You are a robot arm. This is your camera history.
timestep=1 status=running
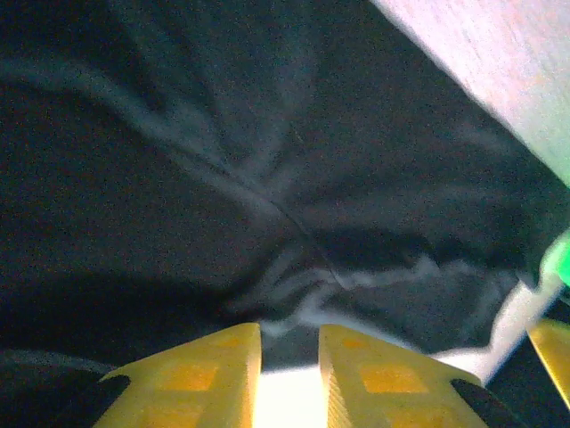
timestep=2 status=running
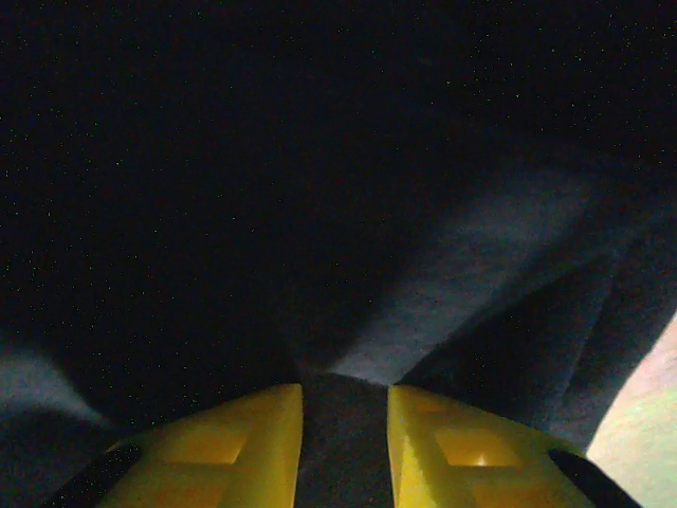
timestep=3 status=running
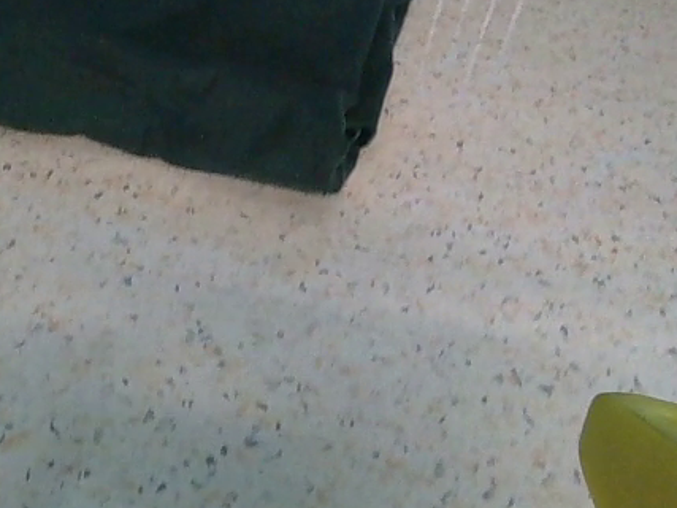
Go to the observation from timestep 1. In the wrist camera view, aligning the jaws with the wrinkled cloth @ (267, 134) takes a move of 1cm left and 3cm up.
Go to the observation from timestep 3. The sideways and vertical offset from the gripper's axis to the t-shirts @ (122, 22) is 6cm left and 2cm up.
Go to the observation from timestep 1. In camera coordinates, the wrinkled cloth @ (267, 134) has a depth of 16cm.
